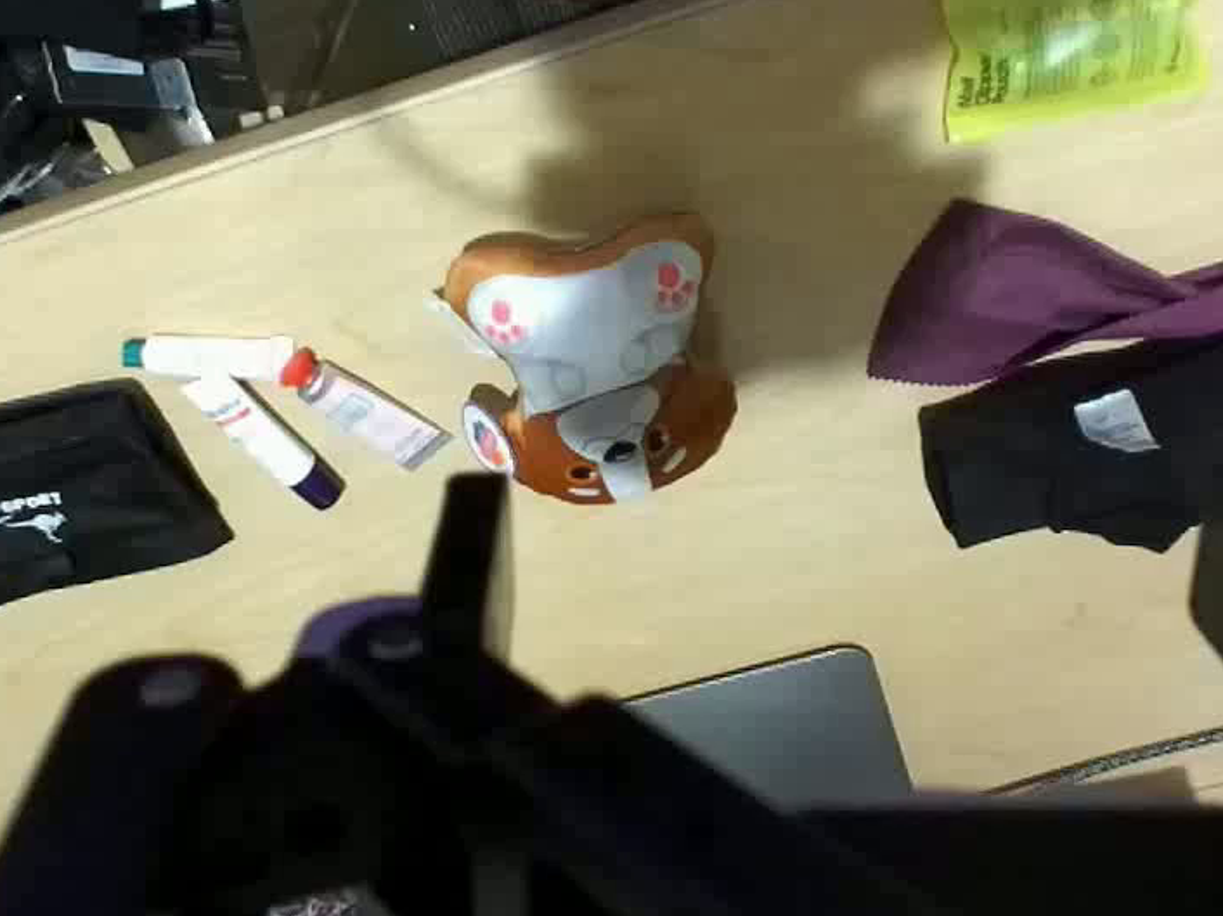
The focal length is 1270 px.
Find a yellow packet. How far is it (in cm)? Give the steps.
Pixel: (1076, 40)
Edge pixels: (949, 67), (1197, 17)
Size in the image = sqrt((1197 - 949)**2 + (67 - 17)**2) = 253 px
Physical size ~ 9.0 cm
Distance = focal length * physical size / size in the image = 1270 * 9.0 / 253 = 45.2 cm
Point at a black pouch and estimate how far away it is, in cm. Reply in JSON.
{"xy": [11, 499], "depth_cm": 57.0}
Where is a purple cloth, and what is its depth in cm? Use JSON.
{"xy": [1050, 291], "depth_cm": 52.5}
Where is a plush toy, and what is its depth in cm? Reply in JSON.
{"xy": [600, 361], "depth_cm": 48.6}
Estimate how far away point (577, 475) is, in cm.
51.9
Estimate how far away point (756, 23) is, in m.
0.471
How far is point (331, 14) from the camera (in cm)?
99.5
